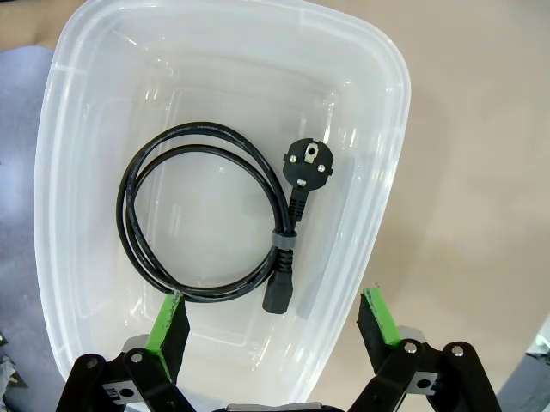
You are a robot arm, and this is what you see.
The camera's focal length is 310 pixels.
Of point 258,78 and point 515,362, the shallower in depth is point 258,78.
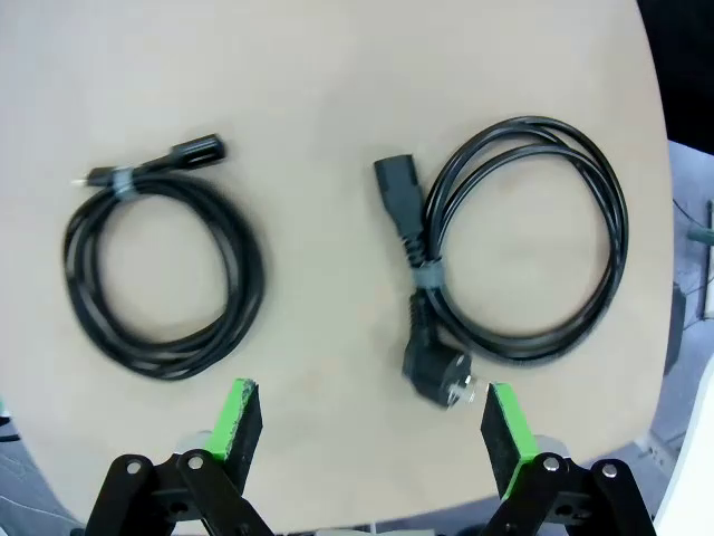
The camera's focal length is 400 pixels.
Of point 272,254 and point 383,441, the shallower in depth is point 272,254.
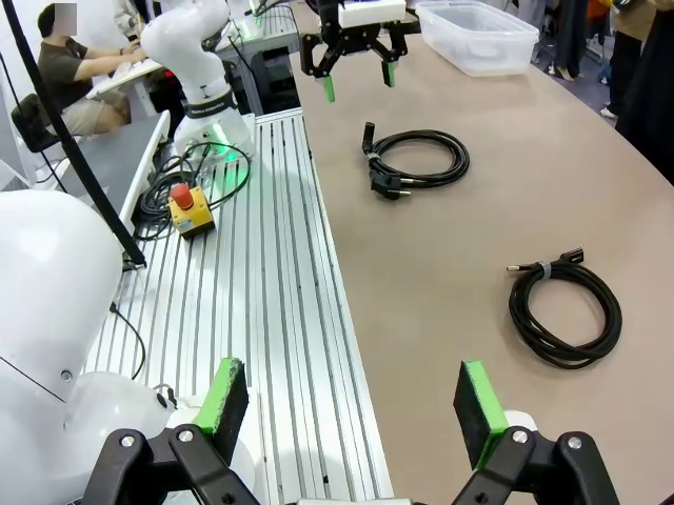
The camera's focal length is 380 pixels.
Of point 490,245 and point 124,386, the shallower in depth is point 124,386.
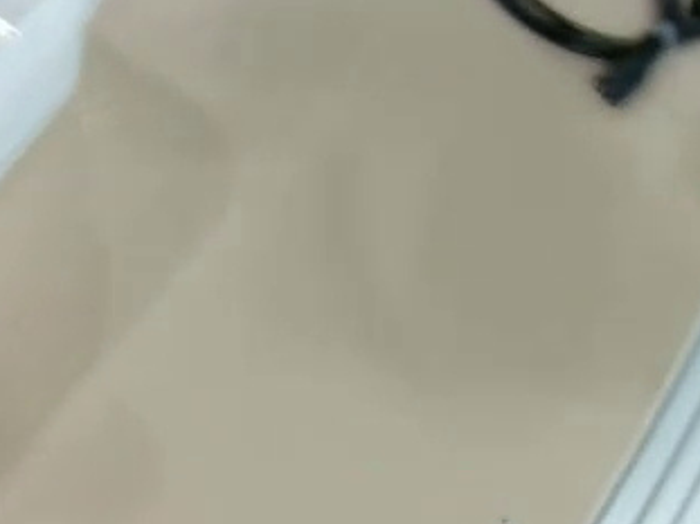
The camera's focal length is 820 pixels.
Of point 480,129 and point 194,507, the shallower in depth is point 194,507.
